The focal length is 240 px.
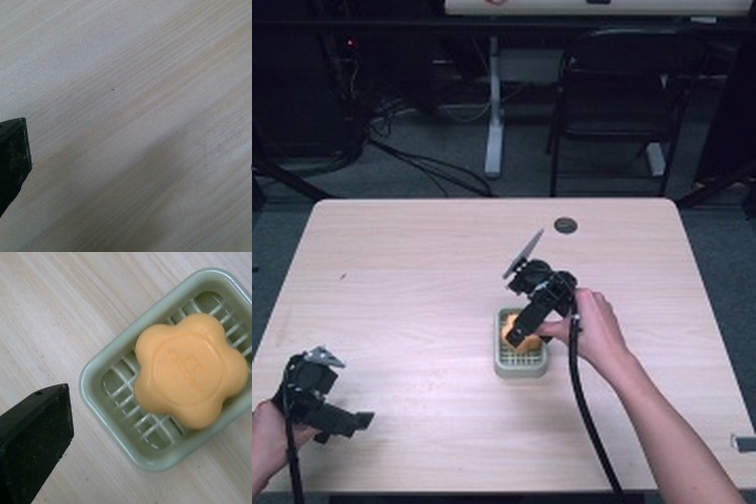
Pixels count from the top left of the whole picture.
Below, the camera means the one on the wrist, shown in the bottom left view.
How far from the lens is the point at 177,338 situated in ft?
0.396

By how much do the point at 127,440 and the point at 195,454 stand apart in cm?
5.7

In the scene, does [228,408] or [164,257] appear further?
[164,257]

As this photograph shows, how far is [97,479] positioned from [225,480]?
9.8 centimetres

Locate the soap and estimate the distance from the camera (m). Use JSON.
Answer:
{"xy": [189, 375], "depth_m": 0.119}

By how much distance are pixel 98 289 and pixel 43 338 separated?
58mm

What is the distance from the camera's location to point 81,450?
0.629 ft

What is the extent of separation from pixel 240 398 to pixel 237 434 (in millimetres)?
44

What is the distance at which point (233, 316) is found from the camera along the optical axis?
5.80 inches

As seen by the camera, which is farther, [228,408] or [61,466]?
[61,466]

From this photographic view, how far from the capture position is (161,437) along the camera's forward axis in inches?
6.30

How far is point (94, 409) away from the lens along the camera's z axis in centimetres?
15.6

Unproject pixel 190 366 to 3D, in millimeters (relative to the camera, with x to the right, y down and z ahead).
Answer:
(33, -6, 119)

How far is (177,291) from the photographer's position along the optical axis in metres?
0.145

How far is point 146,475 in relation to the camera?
0.590 feet

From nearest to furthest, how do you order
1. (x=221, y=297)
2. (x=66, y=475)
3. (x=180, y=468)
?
1. (x=221, y=297)
2. (x=180, y=468)
3. (x=66, y=475)

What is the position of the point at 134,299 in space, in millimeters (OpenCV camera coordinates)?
(7, -60, 182)

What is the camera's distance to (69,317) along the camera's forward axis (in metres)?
0.194
